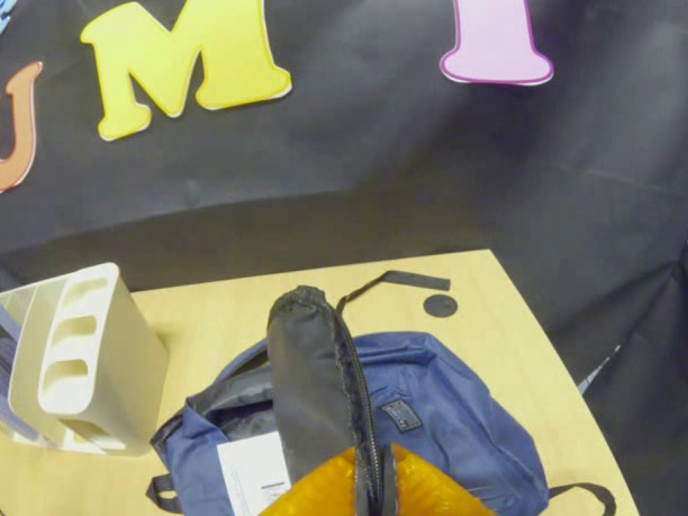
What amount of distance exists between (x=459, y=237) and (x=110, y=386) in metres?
0.62

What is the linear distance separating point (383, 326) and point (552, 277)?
37.1 centimetres

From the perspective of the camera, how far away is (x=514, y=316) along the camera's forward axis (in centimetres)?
53.7

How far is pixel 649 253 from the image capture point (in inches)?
22.09

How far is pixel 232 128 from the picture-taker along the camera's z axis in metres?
0.54

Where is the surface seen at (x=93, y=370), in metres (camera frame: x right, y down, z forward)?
(-0.287, 0.126, 0.331)

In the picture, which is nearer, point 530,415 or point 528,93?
point 530,415

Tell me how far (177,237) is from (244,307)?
201 millimetres

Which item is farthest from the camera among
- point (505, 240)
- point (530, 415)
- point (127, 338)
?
point (505, 240)

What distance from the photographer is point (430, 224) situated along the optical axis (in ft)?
2.12

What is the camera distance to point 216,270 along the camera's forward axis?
2.328 ft

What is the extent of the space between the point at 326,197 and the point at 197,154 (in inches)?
9.25

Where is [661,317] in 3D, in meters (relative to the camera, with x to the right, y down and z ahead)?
(0.660, 0.104, 0.557)

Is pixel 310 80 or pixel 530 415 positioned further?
pixel 310 80

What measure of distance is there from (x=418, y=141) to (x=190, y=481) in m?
0.60

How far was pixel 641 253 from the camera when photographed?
56.7cm

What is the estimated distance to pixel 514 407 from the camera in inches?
15.48

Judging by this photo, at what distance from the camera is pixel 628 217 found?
21.21 inches

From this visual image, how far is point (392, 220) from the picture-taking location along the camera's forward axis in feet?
2.10

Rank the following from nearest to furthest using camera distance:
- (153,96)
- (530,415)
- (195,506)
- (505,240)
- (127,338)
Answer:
(195,506), (530,415), (127,338), (153,96), (505,240)

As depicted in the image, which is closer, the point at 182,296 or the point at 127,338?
the point at 127,338

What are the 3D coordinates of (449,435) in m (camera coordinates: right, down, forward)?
(0.108, 0.203, 0.328)

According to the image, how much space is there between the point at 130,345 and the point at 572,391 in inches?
23.97
